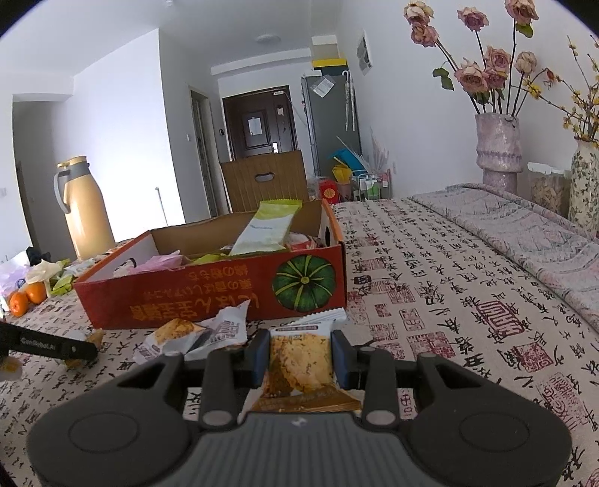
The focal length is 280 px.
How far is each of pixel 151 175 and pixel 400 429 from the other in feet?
10.368

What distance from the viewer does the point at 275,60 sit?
3.548 meters

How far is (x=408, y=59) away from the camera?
3.593 feet

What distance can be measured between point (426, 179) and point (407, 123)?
0.397 metres

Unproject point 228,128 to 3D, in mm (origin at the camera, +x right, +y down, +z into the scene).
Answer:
(-1265, -2501, 4333)

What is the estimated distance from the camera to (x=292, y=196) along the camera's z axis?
1.286m

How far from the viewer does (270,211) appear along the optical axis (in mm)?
322

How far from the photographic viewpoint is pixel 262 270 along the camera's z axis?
9.80 inches

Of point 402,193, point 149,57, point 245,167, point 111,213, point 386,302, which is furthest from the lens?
point 111,213

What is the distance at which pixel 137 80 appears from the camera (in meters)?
2.093

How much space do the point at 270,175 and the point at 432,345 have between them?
1.195 metres

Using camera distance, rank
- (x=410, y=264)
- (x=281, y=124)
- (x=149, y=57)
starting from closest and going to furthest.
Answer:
1. (x=410, y=264)
2. (x=149, y=57)
3. (x=281, y=124)

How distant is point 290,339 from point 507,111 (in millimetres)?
727

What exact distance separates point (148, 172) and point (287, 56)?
9.676ft

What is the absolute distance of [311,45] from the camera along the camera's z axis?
314.6cm

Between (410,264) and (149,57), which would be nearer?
(410,264)

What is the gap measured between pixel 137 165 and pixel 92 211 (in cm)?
240.3

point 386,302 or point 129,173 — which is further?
point 129,173

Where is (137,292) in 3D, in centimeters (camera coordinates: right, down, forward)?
(-17.3, 2.3, 26.0)

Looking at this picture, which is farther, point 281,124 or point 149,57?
point 281,124

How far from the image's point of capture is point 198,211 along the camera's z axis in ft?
10.449

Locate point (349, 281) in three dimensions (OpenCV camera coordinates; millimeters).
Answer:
(58, 13, 327)

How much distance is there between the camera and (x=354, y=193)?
2142 millimetres
